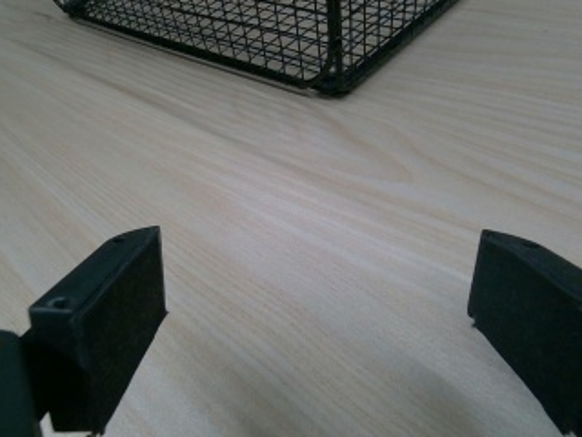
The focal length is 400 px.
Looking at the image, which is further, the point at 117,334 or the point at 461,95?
the point at 461,95

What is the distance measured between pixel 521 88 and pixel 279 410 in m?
0.191

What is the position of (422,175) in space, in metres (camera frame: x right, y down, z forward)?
(0.056, -0.018, 0.169)

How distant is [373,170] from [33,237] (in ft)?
0.513

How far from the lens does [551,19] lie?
0.244 meters

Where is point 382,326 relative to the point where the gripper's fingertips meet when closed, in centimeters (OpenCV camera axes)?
(2.4, 2.8, 1.4)

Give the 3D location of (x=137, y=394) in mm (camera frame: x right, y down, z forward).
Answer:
(-48, 55, 122)

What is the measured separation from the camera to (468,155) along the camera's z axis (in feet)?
0.572

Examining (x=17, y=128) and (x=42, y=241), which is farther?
(x=17, y=128)

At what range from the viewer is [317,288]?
0.140 meters

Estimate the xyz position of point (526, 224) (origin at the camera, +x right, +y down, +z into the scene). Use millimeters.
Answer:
(86, 2, 146)

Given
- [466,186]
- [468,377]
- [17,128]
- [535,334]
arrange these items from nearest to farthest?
1. [535,334]
2. [468,377]
3. [466,186]
4. [17,128]

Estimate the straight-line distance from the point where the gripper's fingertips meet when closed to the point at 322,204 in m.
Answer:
0.055

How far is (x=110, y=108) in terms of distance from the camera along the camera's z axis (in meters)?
0.244

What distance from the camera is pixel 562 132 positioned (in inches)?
6.94

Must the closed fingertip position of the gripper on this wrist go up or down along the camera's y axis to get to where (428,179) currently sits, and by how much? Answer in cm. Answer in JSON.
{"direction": "up", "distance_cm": 2.3}

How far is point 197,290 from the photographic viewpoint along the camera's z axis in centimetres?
14.5

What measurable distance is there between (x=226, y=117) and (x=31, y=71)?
194 millimetres

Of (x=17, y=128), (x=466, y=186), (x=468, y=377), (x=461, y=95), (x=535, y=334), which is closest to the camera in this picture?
(x=535, y=334)

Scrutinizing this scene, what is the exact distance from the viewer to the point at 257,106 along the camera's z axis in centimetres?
22.2

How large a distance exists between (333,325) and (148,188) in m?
0.112

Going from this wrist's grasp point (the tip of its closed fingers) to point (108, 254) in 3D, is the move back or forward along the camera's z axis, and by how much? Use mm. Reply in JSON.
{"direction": "back", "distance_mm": 34}

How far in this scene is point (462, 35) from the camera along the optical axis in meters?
0.245

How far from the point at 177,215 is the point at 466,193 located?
121 millimetres

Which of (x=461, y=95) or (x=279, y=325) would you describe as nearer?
(x=279, y=325)

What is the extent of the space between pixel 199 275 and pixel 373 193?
78mm

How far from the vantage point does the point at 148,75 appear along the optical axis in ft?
0.876
